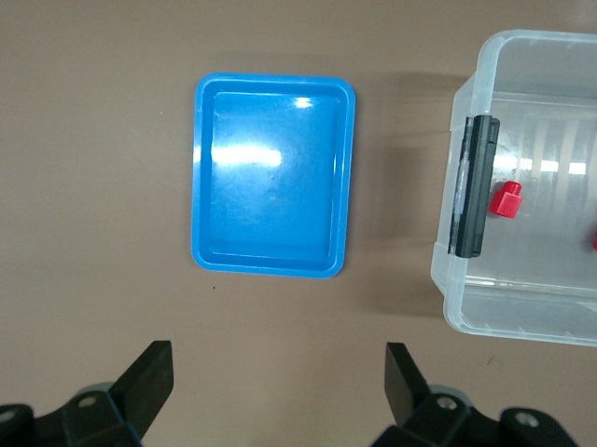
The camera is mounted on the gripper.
<question>How wide do my fingers need to spread to hold the red block in centimetres?</question>
<answer>4.2</answer>
<question>To pick up the blue tray, how wide is it across in centimetres?</question>
<answer>26.3</answer>
<question>what is distance of the red block to the camera
(in centimetres)</question>
<answer>57.8</answer>
<question>Could you tell me how long the red block is in the real world in centimetres?</question>
<answer>6.0</answer>
